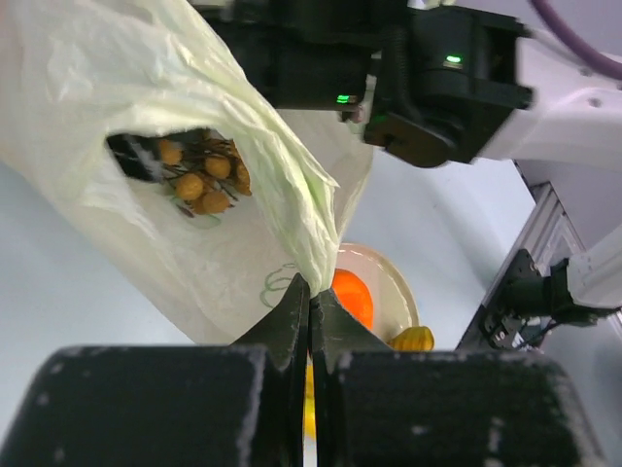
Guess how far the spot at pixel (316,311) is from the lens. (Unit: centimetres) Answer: 10.4
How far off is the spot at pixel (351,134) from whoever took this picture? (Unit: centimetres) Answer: 30.0
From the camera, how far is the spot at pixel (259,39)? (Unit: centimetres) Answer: 19.4
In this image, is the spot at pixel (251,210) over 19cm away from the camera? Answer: yes
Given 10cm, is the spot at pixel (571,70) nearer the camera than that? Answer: no
